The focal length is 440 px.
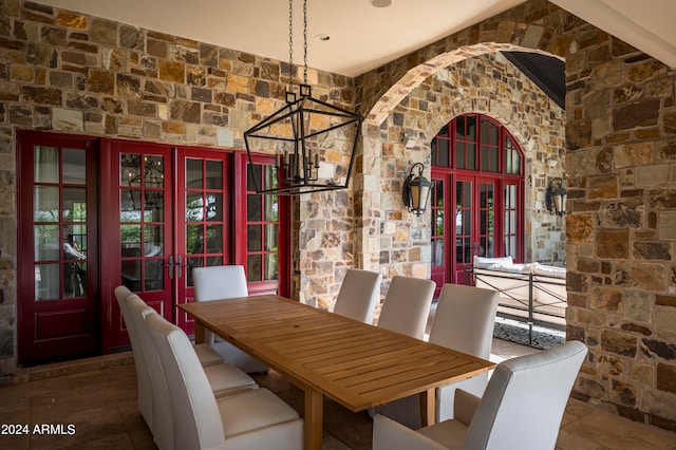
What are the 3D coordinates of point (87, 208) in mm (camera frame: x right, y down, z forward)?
(-2297, -150, 4043)

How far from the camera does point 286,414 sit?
2072mm

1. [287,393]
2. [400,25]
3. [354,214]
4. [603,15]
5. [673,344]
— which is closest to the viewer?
[603,15]

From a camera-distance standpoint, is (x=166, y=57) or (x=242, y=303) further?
(x=166, y=57)

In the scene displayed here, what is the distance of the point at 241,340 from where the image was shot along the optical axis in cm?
246

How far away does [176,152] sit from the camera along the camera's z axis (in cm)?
445

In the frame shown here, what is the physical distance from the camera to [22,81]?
3.69m

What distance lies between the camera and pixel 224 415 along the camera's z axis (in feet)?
6.66

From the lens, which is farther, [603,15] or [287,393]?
[287,393]

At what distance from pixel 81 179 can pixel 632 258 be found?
4.49m

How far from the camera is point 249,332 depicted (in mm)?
2639

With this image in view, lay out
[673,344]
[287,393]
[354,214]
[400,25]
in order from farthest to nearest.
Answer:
1. [354,214]
2. [400,25]
3. [287,393]
4. [673,344]

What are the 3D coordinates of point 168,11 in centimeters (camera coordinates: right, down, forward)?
(-147, -185, 382)

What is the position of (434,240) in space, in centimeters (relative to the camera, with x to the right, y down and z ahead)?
(150, 24, 685)

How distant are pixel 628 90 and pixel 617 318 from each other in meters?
1.56

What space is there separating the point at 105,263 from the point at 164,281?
0.58 m

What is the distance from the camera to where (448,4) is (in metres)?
3.65

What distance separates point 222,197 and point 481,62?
462cm

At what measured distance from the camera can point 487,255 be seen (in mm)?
7461

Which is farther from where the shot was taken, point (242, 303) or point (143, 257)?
point (143, 257)

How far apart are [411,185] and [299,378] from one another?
446cm

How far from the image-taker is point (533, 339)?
4.76m

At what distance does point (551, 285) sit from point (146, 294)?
396 cm
